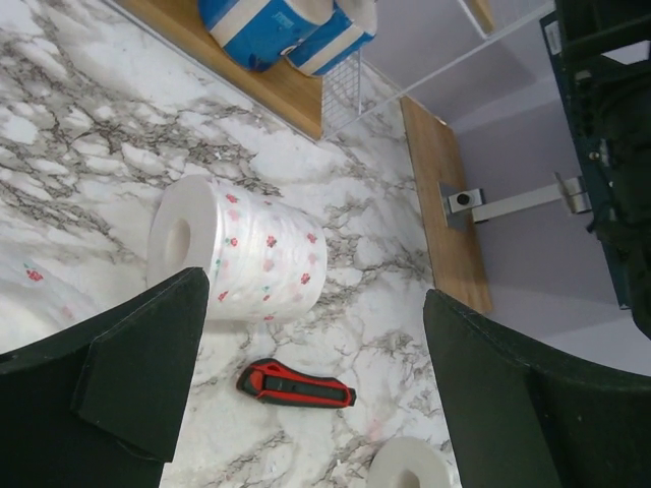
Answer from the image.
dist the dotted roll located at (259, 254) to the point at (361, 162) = 38 centimeters
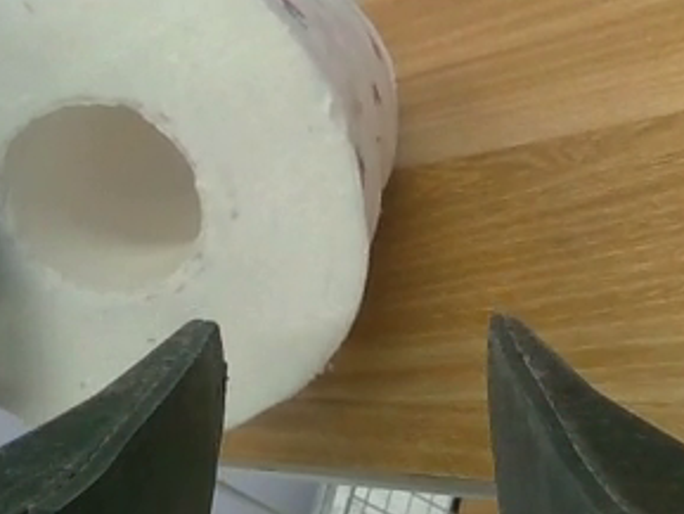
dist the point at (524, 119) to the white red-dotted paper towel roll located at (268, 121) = 11 centimeters
